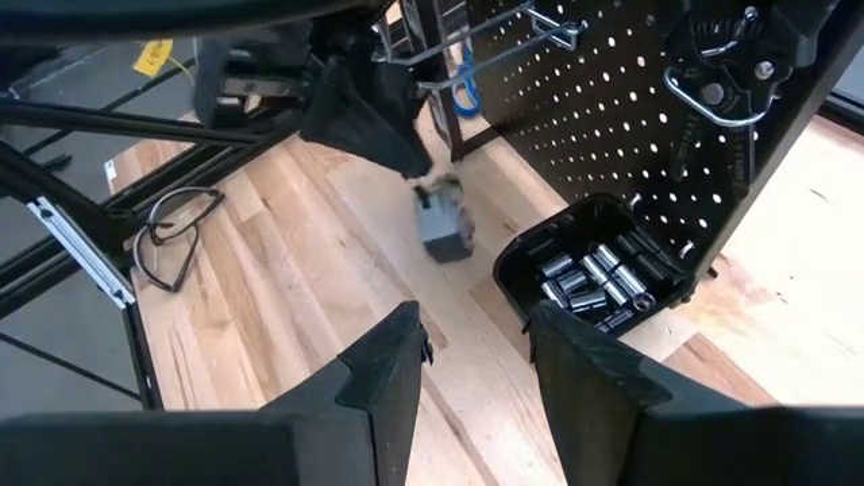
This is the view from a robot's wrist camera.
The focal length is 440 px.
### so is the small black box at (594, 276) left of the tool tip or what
No.

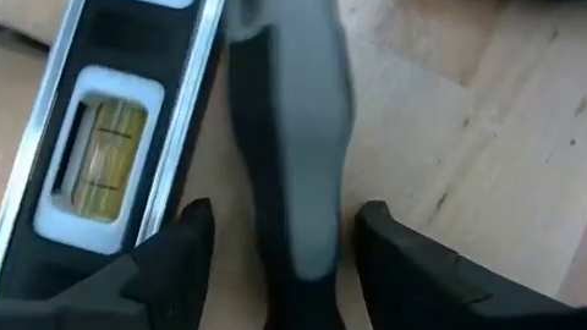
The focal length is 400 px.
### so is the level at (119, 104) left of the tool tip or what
Yes.

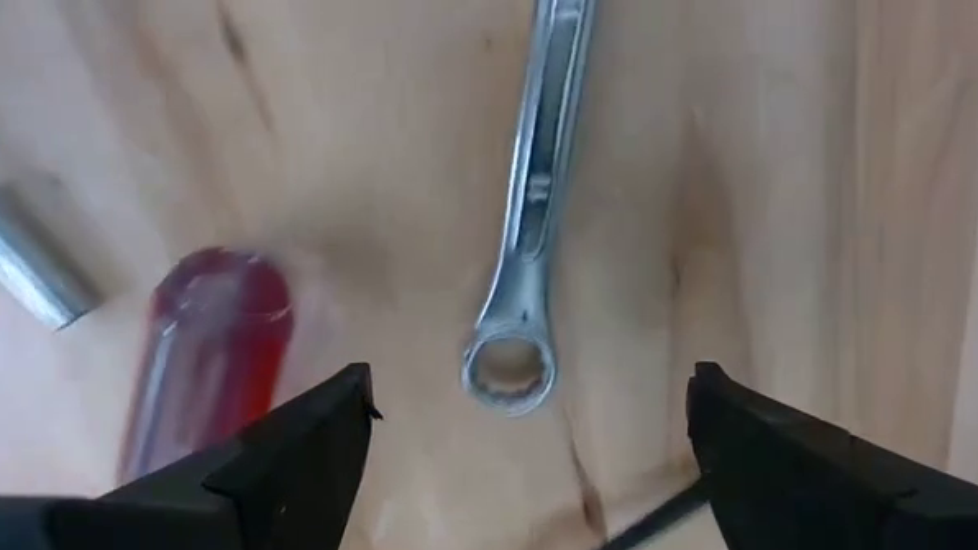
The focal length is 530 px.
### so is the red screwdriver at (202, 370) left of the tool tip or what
Yes.

